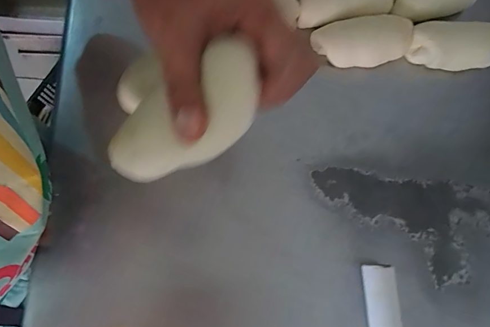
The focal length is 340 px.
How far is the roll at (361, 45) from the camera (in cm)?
43.3
